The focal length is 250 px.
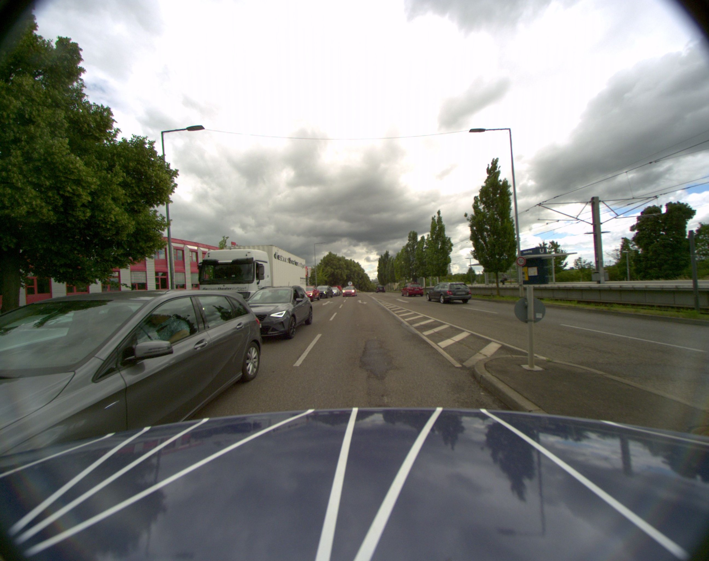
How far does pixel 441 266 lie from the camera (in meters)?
28.7

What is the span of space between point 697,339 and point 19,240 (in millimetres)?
21133

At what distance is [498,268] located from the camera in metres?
18.2

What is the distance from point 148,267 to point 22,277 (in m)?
19.8

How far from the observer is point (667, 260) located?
105 ft

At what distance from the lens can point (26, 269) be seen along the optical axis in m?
10.8

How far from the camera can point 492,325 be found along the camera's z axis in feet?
28.6

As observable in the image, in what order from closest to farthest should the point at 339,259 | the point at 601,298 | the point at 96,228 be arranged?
the point at 96,228
the point at 601,298
the point at 339,259

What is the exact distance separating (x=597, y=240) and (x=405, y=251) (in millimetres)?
24357

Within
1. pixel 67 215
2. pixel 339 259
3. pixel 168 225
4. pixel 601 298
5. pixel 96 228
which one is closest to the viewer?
pixel 67 215

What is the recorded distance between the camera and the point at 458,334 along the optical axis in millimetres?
7413

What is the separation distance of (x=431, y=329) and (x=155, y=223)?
14.2m

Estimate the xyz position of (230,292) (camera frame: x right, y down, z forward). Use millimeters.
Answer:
(-5166, 401, 10297)

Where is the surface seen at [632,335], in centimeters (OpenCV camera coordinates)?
(740, 141, 667)

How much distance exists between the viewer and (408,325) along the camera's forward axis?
30.5 feet

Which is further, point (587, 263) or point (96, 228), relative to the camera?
point (587, 263)

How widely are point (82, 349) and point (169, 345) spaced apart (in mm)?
1058

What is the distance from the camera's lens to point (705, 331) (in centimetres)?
692

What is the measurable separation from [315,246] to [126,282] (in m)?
34.1

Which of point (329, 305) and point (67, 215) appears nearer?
point (67, 215)

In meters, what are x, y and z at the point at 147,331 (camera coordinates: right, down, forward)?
(-3.17, 0.74, 3.78)

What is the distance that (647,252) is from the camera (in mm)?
33768

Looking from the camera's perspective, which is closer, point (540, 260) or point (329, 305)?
point (329, 305)
